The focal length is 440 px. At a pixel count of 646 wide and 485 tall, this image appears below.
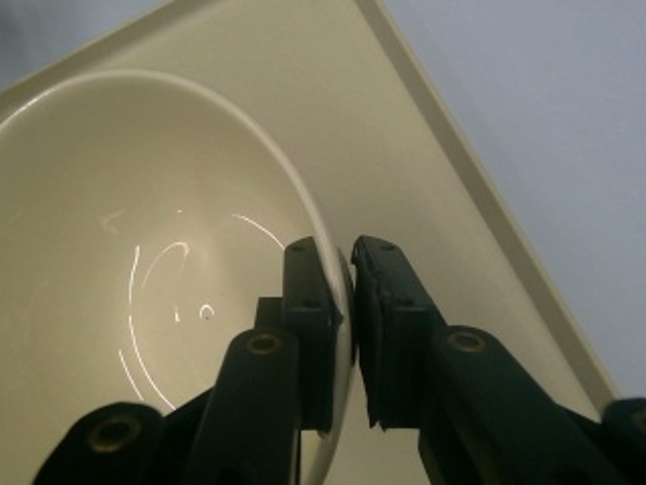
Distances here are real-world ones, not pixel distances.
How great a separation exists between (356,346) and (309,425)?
1.8 cm

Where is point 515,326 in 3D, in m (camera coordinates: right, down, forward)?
(0.088, 0.039, 0.206)

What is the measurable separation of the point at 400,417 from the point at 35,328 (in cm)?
13.0

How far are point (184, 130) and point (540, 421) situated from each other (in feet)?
0.328

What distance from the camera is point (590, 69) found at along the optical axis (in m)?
0.227

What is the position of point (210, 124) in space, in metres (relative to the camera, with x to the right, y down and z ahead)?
(-0.027, -0.028, 0.104)

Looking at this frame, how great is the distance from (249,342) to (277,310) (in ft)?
0.046

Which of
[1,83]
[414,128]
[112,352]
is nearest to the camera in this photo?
[112,352]

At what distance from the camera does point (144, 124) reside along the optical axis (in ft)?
0.369

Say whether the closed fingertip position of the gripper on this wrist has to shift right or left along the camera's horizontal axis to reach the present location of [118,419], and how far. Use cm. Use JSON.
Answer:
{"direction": "left", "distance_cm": 2.9}

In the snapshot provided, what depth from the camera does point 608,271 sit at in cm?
21.0

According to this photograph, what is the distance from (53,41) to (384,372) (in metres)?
0.290

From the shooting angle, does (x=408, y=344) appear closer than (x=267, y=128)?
Yes

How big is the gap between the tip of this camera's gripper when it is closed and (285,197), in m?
0.023

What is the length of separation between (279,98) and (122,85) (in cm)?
14.7

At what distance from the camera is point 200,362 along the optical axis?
0.156m

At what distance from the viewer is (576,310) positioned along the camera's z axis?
20.8 cm

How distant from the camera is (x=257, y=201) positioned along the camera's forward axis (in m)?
0.134

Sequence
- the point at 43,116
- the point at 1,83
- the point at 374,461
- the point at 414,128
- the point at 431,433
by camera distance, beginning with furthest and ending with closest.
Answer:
the point at 1,83 > the point at 414,128 > the point at 374,461 > the point at 43,116 > the point at 431,433

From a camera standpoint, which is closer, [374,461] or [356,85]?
[374,461]

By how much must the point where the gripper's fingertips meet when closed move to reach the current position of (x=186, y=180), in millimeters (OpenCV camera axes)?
(-47, -26, 26)

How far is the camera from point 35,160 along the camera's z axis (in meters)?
0.116

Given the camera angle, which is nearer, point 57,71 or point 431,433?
point 431,433

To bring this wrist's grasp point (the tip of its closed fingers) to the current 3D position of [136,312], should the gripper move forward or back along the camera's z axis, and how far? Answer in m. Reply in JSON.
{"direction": "forward", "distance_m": 0.045}

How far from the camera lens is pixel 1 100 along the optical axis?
24.4 cm

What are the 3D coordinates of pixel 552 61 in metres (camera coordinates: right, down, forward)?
(0.117, -0.093, 0.230)

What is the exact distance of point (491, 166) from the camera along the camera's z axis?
0.223 meters
